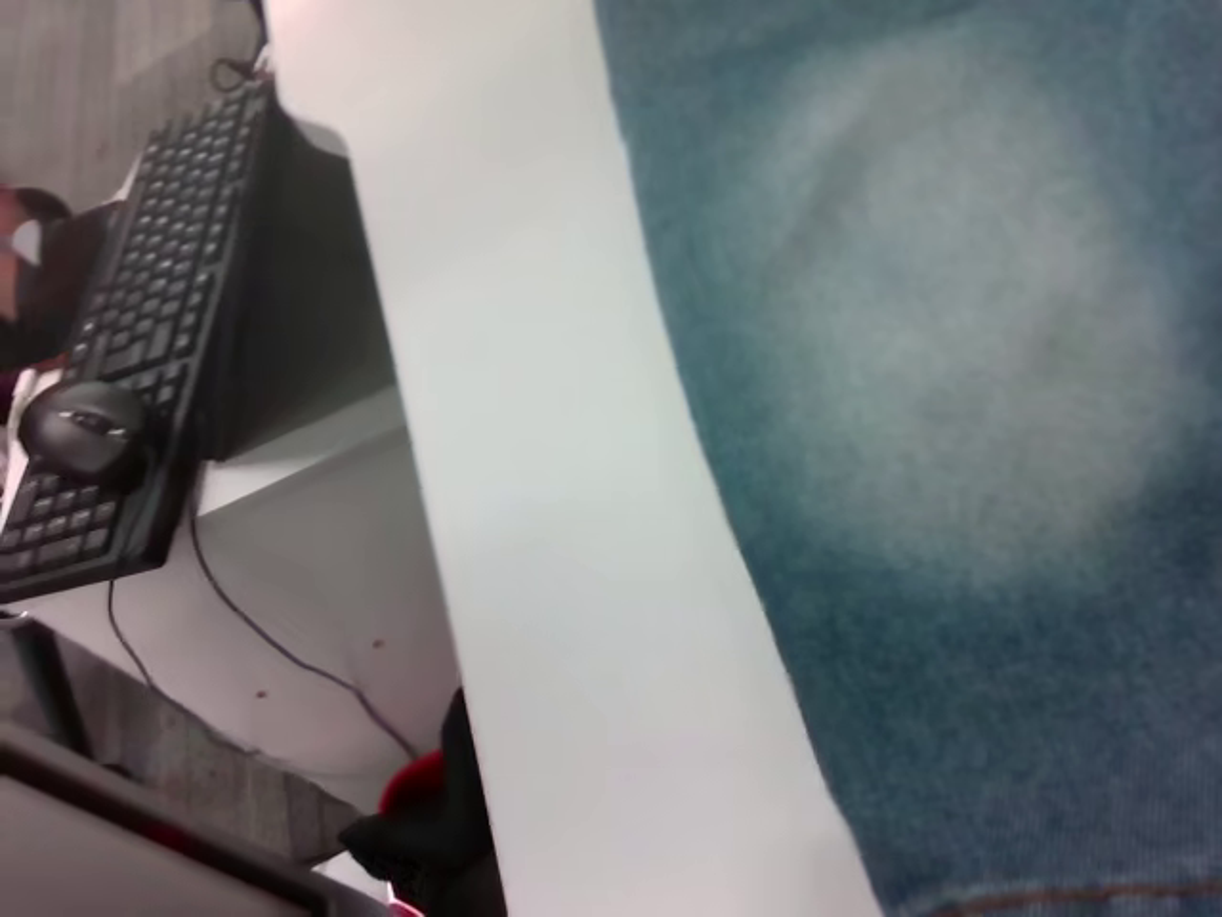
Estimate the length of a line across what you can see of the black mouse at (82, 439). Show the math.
Real span ~ 5.7 cm
Opposite edges: (77, 479), (91, 383)
Span in the image = sqrt((91 - 77)**2 + (479 - 383)**2) = 97 px
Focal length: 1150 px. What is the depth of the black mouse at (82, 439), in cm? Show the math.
Depth = focal length * real span / span in the image = 1150 * 5.7 / 97 = 67.6 cm
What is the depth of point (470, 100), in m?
0.410
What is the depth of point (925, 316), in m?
0.259
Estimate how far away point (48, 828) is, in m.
0.612
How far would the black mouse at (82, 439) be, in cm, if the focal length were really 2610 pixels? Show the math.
Depth = focal length * real span / span in the image = 2610 * 5.7 / 97 = 153.4 cm
